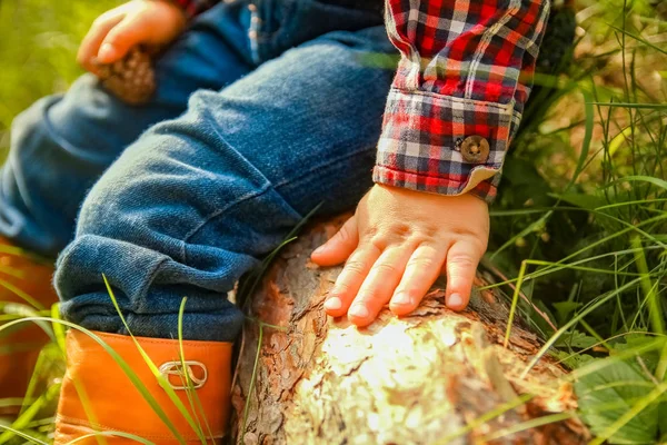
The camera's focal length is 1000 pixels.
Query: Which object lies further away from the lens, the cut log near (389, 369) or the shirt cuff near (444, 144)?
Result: the shirt cuff
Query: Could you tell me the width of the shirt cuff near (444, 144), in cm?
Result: approx. 7.6 centimeters
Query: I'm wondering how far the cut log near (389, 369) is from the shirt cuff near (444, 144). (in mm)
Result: approx. 149 millimeters
